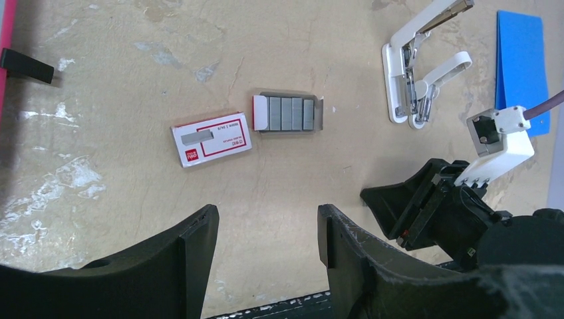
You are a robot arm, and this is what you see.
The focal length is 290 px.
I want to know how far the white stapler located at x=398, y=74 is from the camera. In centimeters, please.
36.3 centimetres.
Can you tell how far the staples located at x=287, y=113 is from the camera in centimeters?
31.0 centimetres.
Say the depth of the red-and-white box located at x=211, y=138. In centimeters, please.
26.4 centimetres.
